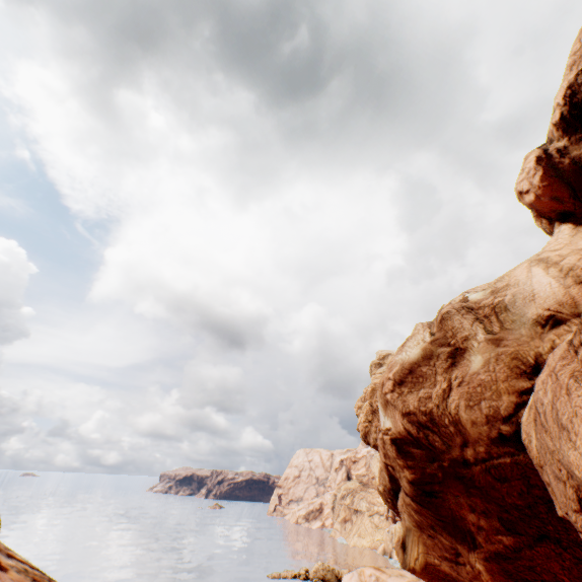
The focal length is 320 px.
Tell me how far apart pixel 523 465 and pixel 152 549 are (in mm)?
89709

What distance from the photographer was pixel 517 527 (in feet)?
51.4

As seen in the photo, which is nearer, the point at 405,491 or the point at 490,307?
the point at 490,307

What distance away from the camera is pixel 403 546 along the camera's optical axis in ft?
67.9

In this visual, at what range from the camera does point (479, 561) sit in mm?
16634

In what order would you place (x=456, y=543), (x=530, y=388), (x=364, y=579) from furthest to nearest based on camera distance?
(x=364, y=579) > (x=456, y=543) > (x=530, y=388)

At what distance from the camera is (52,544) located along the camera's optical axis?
72.0 metres

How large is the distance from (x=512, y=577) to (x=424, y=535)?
4.22m

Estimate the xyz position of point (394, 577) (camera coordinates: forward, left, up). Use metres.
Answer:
(24.90, -7.69, -21.39)

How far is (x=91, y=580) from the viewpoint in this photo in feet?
174

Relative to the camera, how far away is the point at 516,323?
15.6 meters

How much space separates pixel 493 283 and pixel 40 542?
105303 millimetres

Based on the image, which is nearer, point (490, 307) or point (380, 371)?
point (490, 307)

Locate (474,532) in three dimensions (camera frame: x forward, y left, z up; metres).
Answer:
(16.78, -9.10, -12.09)

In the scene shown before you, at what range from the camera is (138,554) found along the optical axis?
69671mm

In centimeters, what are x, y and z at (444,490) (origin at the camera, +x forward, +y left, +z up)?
(1730, -791, -1032)

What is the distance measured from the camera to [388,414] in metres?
19.3

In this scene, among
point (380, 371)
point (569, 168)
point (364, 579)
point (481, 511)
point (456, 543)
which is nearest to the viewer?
point (569, 168)

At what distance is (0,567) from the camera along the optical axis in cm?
720

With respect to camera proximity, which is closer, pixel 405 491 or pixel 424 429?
pixel 424 429

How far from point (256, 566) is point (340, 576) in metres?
17.6

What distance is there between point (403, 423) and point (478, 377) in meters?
4.73

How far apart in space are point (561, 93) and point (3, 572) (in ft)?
86.3
